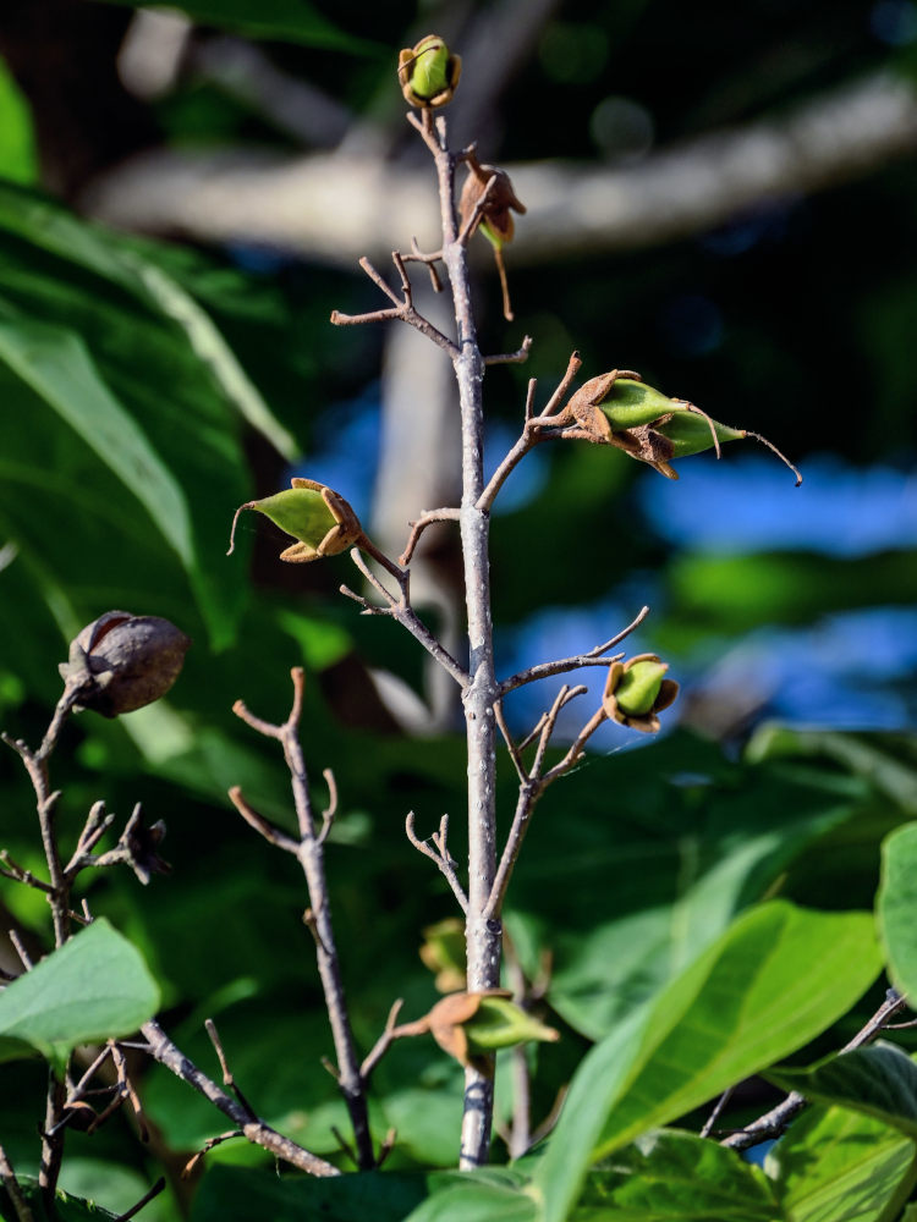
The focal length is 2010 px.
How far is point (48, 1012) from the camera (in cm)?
49.8
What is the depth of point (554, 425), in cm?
57.0
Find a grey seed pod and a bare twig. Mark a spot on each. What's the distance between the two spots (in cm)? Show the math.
Grey seed pod: at (124, 661), depth ~ 57.9 cm
Bare twig: at (322, 915), depth ~ 57.4 cm
Gap in the image plane ~ 9.3 cm
Depth gap = 57.9 - 57.4 = 0.5 cm
Total distance = sqrt(gap in the image plane**2 + depth gap**2) = sqrt(9.3**2 + 0.5**2) = 9.3 cm
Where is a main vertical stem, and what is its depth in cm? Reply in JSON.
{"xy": [481, 661], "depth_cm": 54.3}
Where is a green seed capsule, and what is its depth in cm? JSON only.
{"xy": [308, 519], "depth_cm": 56.6}
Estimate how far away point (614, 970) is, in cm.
85.8
